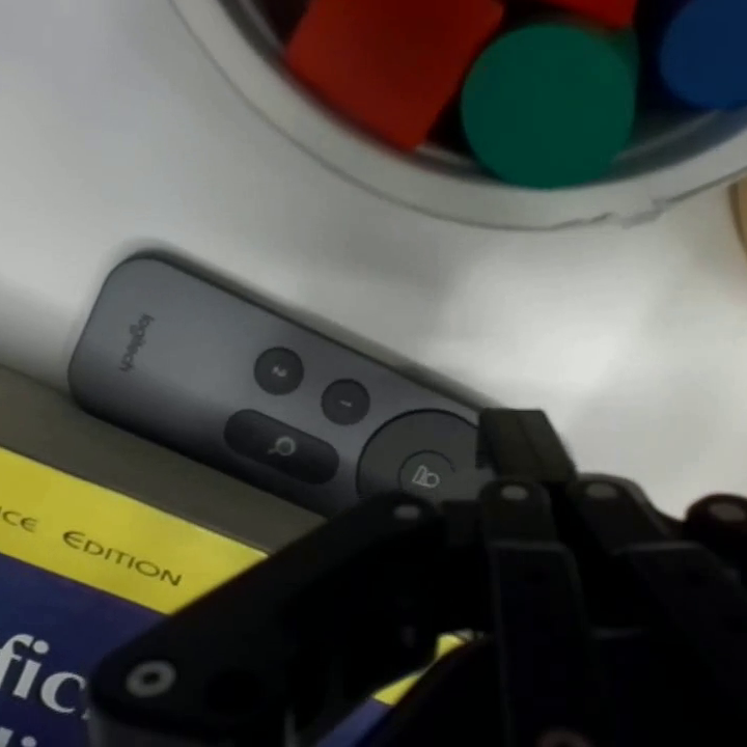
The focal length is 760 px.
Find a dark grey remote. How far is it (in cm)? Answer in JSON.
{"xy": [297, 408], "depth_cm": 20.5}
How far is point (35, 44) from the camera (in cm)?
18.4
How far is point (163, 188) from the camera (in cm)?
19.4
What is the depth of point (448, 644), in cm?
18.4
